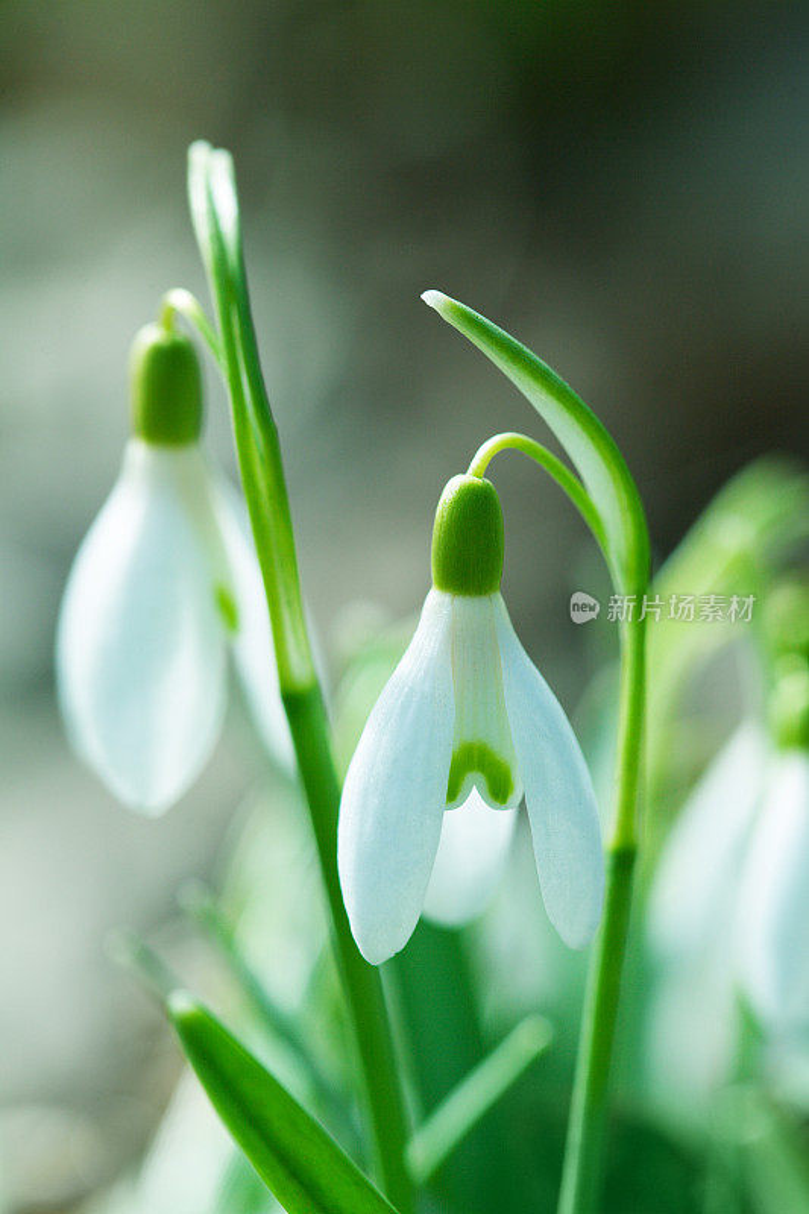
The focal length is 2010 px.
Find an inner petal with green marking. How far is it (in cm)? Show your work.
Pixel: (480, 712)
Edges: (471, 598), (492, 808)
Apparent size = √((492 − 471)² + (808 − 598)²) = 211 px
Actual size ≈ 1.1 cm
Depth = focal length × actual size / apparent size = 2010 × 1.1 / 211 = 10.5 cm
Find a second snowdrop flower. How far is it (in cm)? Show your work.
Pixel: (466, 748)
Edges: (393, 953), (475, 480)
Apparent size = √((475 − 393)² + (953 − 480)²) = 480 px
Actual size ≈ 2.5 cm
Depth = focal length × actual size / apparent size = 2010 × 2.5 / 480 = 10.5 cm
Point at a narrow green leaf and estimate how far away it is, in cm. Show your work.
Pixel: (571, 437)
Edges: (440, 292), (647, 574)
Apparent size = √((647 − 440)² + (574 − 292)²) = 350 px
Actual size ≈ 1.8 cm
Depth = focal length × actual size / apparent size = 2010 × 1.8 / 350 = 10.3 cm
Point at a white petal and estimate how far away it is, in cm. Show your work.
Pixel: (398, 791)
Edges: (368, 958), (434, 591)
Apparent size = √((434 − 368)² + (958 − 591)²) = 373 px
Actual size ≈ 1.9 cm
Depth = focal length × actual size / apparent size = 2010 × 1.9 / 373 = 10.2 cm
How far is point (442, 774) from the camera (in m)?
0.102
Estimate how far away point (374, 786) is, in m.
0.101
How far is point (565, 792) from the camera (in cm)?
10.2
